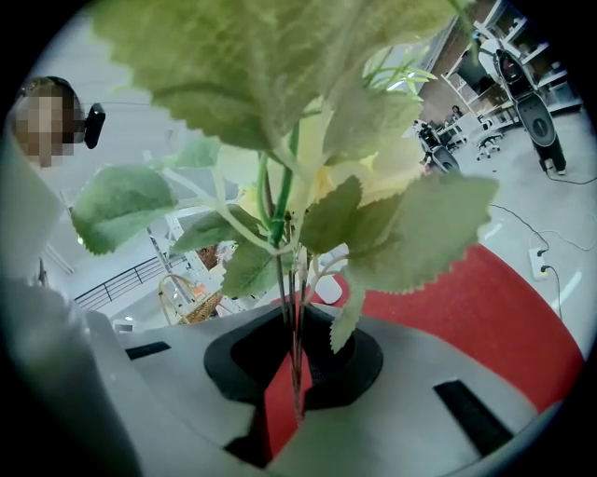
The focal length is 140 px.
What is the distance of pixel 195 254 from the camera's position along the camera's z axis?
1.892 feet

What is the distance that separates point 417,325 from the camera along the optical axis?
0.15 m

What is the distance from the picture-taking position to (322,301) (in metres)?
0.40

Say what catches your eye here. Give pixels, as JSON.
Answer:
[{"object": "stems", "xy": [296, 344]}]
